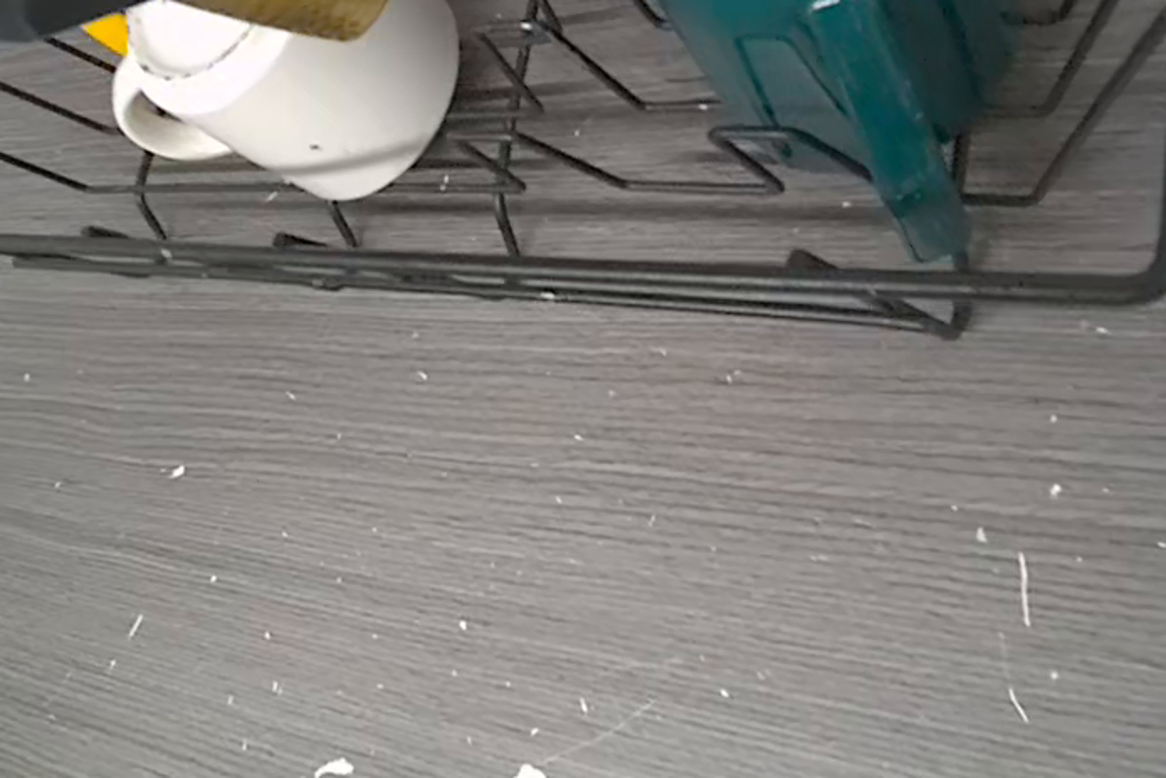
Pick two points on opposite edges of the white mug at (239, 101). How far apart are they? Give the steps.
Real span ≈ 12.2 cm
Endpoints: (114, 119), (457, 72)
Span in pixels = √((457 - 114)² + (119 - 72)²) = 346 px
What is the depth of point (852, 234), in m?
0.337
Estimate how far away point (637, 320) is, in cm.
36.7
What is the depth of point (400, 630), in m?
0.378
